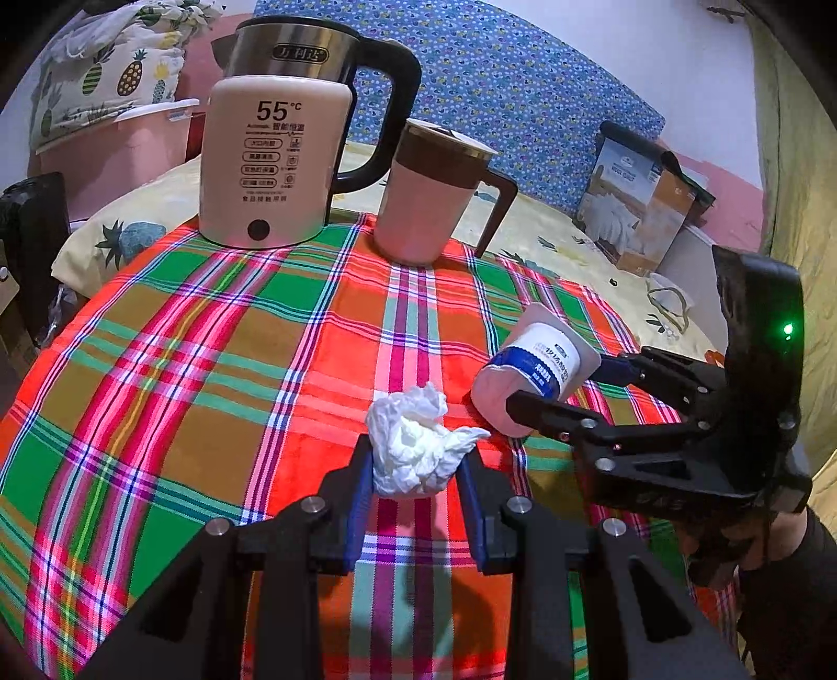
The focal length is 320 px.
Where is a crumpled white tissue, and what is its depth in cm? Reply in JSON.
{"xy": [413, 454], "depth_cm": 9.7}
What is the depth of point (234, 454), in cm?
12.9
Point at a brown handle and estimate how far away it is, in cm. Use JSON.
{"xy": [505, 197], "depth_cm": 27.4}
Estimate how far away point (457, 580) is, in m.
0.12
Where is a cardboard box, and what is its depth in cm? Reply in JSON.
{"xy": [643, 198], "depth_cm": 90.1}
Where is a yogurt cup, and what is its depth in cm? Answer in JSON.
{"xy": [534, 371], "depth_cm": 16.5}
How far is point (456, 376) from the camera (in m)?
0.21
